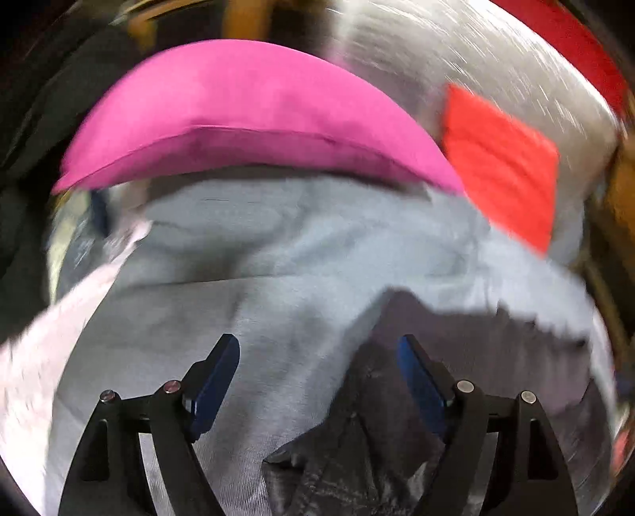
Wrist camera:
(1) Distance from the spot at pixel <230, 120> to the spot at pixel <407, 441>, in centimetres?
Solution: Around 27 cm, point to point.
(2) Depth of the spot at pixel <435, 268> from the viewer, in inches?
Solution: Close to 10 in.
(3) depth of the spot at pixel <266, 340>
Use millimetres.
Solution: The depth is 215 mm.
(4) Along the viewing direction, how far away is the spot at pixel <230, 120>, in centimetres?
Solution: Approximately 13 cm.
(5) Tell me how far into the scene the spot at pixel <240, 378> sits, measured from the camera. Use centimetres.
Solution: Approximately 19 cm.
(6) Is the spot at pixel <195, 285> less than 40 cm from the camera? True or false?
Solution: true
